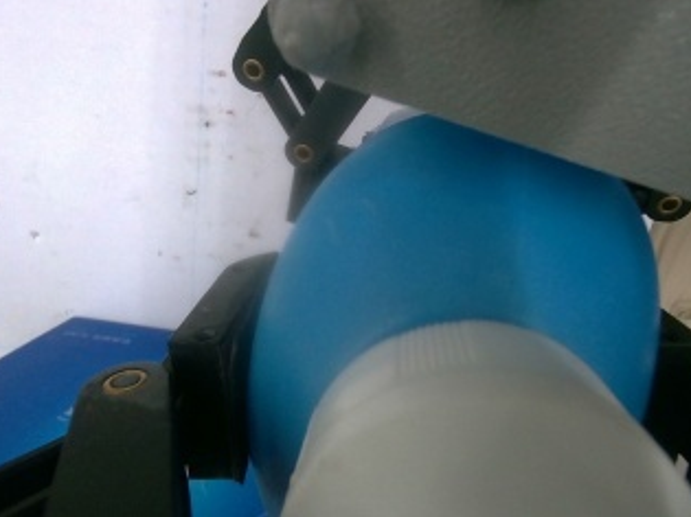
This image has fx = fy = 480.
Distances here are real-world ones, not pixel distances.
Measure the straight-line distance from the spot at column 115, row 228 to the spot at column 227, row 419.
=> My estimate is 11.2 in.
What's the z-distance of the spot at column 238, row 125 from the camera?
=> Depth: 12.0 in.
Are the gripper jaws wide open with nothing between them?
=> No, something's between them.
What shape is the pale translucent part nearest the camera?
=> Roughly cylindrical, with a rounded edge
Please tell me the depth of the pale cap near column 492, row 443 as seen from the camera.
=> That's 1.7 in.
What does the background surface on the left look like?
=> It's a whitish surface with scattered small dark specks and smudges.
